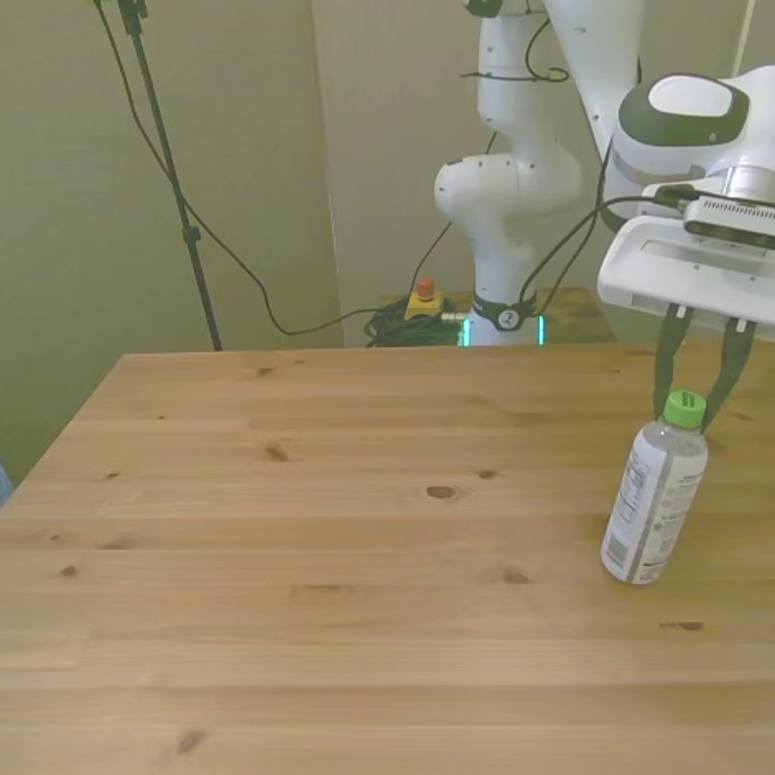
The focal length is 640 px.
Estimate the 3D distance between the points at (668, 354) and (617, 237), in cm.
11.8
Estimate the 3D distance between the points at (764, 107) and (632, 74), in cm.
20.1
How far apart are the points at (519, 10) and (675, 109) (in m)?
0.385
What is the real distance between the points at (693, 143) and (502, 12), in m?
0.417
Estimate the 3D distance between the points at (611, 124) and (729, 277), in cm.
27.6
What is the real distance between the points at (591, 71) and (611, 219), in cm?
17.4
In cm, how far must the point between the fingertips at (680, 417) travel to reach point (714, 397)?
3.0
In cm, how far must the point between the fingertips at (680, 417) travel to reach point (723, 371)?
4.9
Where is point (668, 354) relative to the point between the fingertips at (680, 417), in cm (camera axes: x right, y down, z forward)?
-0.5, -5.1, 1.1
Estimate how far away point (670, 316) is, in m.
0.543
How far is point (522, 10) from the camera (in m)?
0.839
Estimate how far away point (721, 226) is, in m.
0.545
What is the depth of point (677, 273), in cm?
54.9
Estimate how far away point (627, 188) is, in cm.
63.1
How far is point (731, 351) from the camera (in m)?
0.519
